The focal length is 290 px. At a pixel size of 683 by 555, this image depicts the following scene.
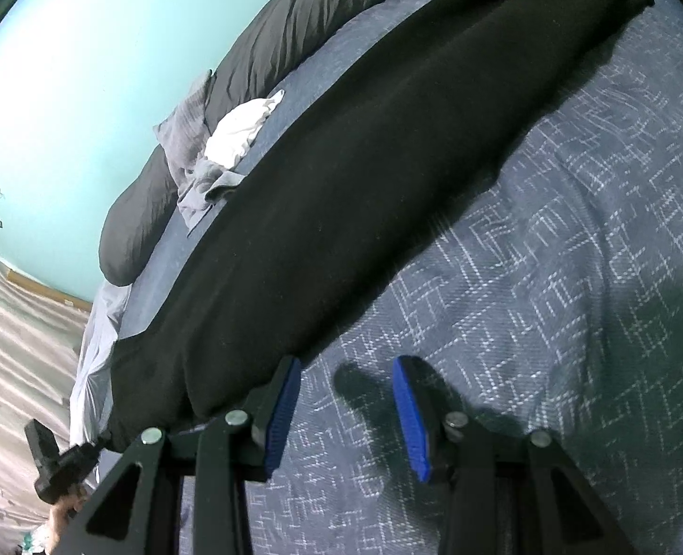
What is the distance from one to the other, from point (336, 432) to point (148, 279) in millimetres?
895

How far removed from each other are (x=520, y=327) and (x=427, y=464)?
0.059 meters

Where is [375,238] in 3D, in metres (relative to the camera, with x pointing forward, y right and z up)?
(0.133, 0.016, 0.018)

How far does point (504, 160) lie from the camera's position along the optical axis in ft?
0.394

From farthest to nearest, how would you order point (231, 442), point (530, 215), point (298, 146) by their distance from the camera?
1. point (298, 146)
2. point (530, 215)
3. point (231, 442)

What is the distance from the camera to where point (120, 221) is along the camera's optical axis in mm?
865

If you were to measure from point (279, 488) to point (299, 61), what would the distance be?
2.652ft

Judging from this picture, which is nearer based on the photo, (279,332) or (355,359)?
(355,359)

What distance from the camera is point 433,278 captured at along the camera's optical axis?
0.400 feet

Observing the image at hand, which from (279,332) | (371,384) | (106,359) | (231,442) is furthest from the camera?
(106,359)

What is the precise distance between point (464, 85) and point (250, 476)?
0.597ft

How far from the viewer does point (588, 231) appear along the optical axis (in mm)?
79

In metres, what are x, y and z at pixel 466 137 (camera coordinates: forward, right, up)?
(0.118, 0.059, 0.067)

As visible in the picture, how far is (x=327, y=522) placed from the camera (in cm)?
10.5

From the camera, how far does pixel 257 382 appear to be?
16.2 centimetres

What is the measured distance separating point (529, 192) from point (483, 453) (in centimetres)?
10.5

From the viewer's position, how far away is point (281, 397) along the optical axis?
0.292 feet

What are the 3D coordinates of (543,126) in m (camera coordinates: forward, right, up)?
(0.104, 0.099, 0.076)

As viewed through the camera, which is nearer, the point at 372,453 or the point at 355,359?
the point at 372,453

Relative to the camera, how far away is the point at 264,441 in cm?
6.8

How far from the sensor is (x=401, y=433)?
10.5 cm

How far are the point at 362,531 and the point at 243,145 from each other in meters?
0.579

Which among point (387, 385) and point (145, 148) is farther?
point (145, 148)
